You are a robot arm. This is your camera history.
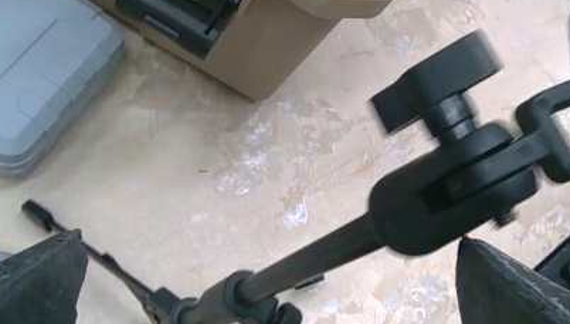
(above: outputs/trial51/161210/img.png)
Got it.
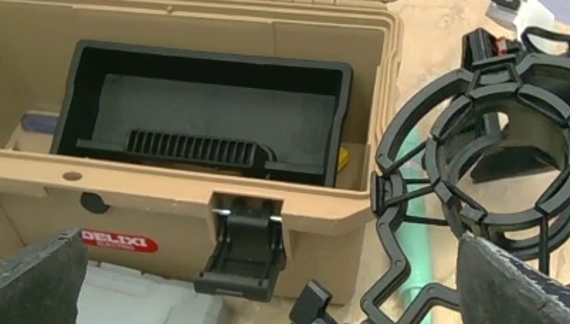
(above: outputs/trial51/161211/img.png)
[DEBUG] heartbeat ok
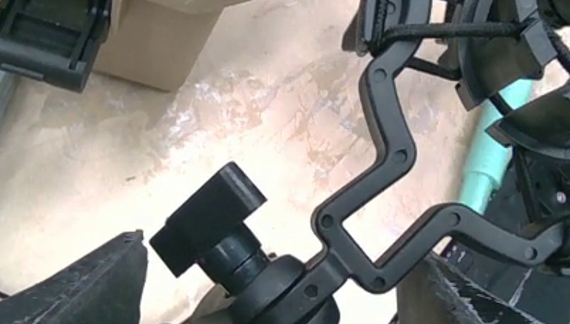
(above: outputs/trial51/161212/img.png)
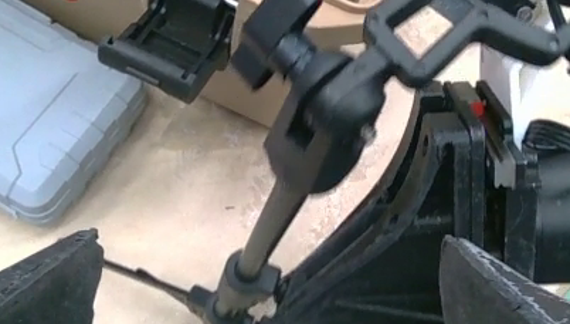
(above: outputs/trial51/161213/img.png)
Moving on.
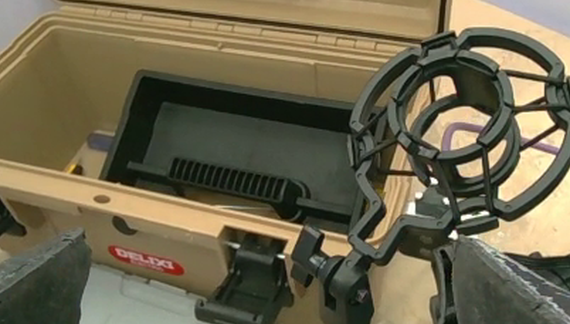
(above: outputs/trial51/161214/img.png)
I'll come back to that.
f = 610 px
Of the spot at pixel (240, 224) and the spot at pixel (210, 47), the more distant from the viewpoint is the spot at pixel (210, 47).
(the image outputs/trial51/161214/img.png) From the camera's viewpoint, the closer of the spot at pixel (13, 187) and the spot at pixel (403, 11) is the spot at pixel (13, 187).
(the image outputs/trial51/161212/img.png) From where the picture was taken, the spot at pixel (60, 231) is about 39.1 cm away.
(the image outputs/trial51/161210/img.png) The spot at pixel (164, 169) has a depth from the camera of 42.2 cm.
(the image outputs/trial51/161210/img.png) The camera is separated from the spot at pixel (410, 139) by 51.3 cm.
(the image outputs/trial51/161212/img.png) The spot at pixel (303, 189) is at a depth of 45.6 cm.
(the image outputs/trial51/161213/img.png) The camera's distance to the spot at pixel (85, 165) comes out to 39.4 cm.
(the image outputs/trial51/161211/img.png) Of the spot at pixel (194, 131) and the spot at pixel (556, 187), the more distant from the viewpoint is the spot at pixel (194, 131).
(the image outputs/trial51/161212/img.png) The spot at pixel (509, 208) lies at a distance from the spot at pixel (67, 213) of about 34.5 cm.
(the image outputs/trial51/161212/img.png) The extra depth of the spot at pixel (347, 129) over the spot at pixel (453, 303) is 38.8 cm.
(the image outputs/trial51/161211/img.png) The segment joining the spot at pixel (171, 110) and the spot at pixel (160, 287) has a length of 19.5 cm.
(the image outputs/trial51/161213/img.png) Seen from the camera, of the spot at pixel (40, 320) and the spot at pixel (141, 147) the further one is the spot at pixel (141, 147).
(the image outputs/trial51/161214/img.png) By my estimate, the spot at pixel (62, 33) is 67.8 cm from the camera.
